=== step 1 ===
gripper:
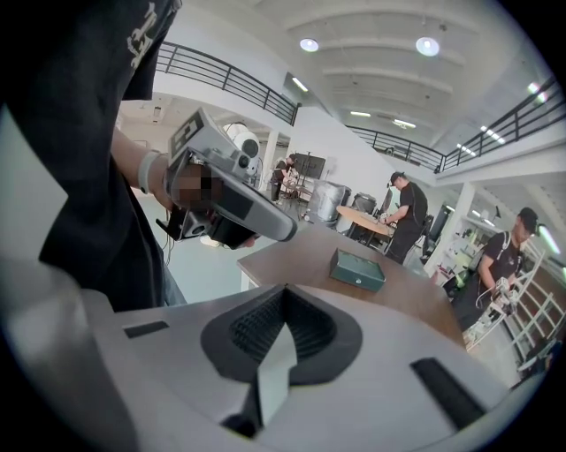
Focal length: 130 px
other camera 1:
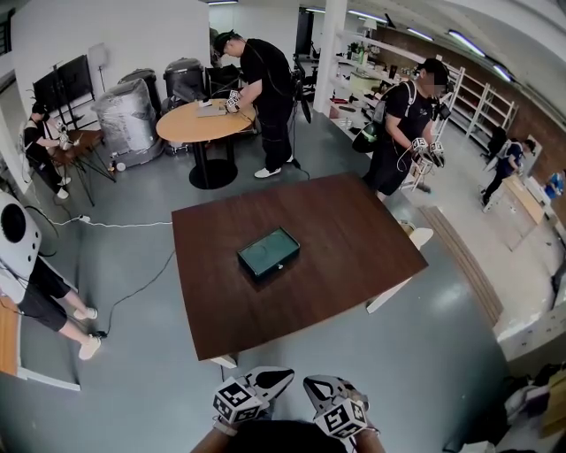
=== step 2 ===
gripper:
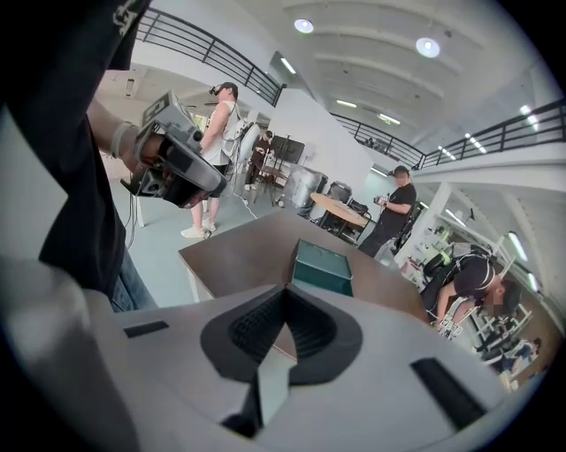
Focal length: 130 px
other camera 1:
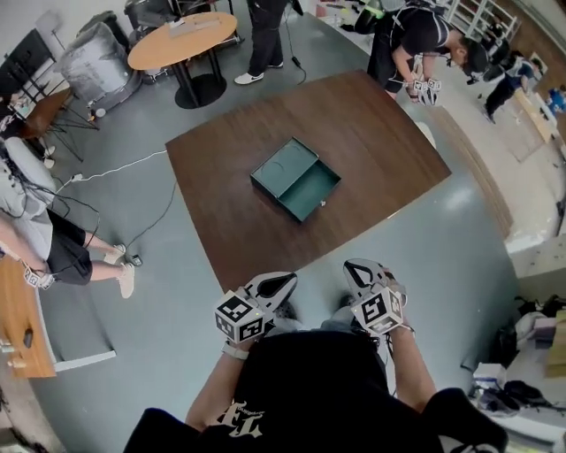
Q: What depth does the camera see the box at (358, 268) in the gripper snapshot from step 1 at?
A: Roughly 54 cm
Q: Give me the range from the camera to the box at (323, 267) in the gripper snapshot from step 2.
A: Roughly 50 cm
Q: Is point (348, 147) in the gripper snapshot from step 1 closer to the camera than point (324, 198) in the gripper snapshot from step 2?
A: No
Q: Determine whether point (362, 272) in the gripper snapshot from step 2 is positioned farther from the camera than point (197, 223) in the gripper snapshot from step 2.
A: No
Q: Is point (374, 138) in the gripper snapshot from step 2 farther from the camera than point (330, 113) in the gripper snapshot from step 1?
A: No
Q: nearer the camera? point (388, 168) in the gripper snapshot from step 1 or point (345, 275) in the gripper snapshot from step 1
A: Point (345, 275) in the gripper snapshot from step 1
